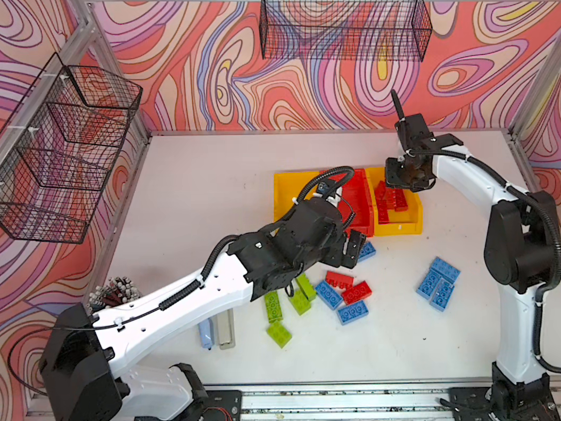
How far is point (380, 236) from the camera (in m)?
0.987
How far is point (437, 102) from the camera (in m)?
1.208
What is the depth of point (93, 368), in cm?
39.1
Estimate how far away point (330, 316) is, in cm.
87.0
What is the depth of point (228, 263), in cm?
51.5
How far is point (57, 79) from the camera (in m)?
0.809
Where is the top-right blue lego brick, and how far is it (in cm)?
(441, 269), 92.6 cm
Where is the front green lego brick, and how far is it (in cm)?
(282, 336), 83.2 cm
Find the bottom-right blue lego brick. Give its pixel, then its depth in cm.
(441, 297), 88.3 cm
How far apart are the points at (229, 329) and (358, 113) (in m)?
0.741
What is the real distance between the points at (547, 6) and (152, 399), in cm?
118.5
